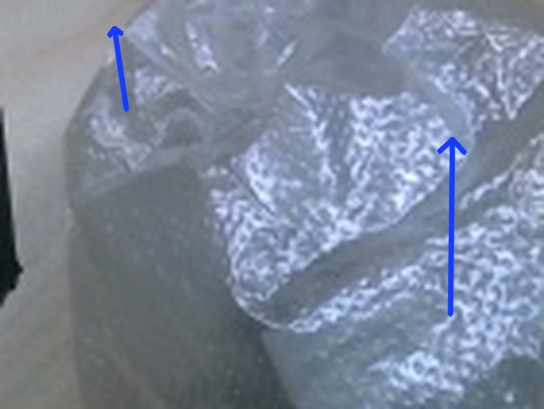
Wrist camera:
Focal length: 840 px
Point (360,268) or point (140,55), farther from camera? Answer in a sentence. For point (360,268) versus point (140,55), the deeper object is point (140,55).
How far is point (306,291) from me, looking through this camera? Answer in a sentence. Point (306,291) has a depth from the camera of 80 mm.
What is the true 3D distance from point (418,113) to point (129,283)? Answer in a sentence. The straight-line distance between point (418,113) and point (129,283) is 36 mm.
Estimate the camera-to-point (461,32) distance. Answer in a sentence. Point (461,32) lies at roughly 89 mm from the camera.
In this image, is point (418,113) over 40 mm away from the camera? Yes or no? Yes.
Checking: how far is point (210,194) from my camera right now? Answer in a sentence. Point (210,194) is at a depth of 85 mm.
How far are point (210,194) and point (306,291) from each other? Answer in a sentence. Between point (210,194) and point (306,291), the distance is 14 mm.
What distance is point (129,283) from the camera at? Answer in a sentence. Seen from the camera, point (129,283) lies at a depth of 92 mm.
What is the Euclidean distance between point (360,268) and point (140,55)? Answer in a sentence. The vector from point (360,268) to point (140,55) has a length of 40 mm.
